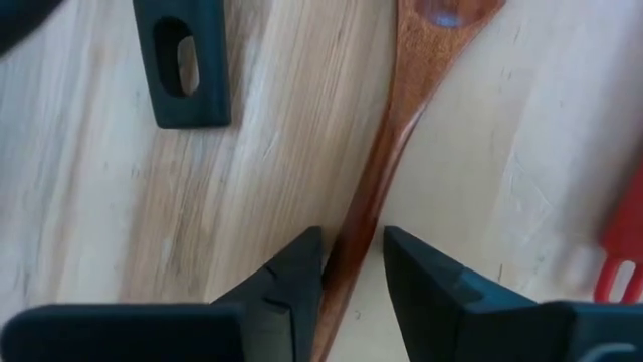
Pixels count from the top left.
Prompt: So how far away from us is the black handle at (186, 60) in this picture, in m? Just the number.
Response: 0.090

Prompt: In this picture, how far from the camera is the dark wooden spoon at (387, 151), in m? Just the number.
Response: 0.095

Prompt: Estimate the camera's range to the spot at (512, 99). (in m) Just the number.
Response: 0.096

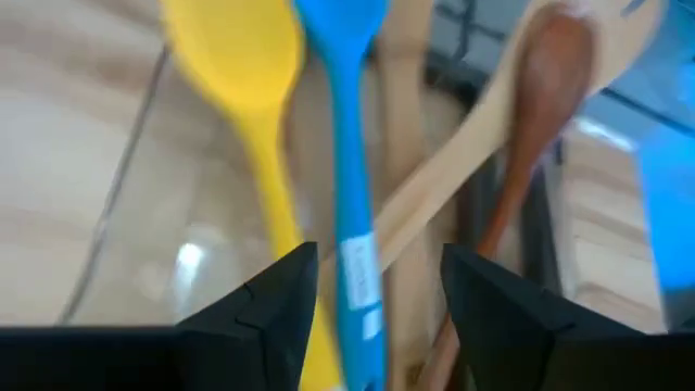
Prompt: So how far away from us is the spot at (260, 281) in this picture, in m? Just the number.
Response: 0.077

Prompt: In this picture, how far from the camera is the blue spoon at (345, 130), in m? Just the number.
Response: 0.135

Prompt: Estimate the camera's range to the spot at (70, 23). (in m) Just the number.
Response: 0.199

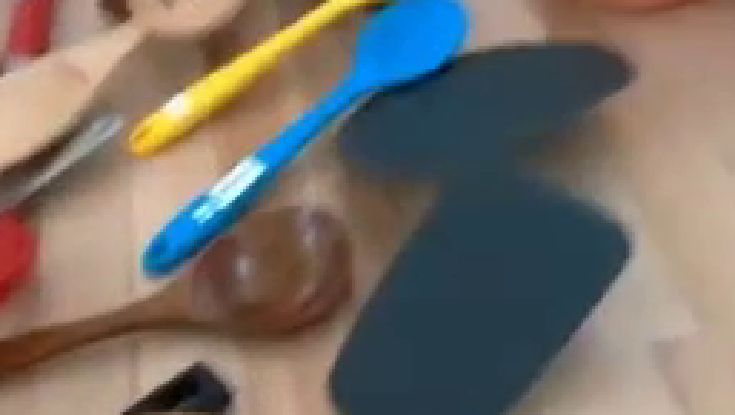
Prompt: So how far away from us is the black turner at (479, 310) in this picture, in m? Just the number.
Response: 0.347

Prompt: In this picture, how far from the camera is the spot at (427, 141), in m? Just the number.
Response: 0.400

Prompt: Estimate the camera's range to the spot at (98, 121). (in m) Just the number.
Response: 0.480

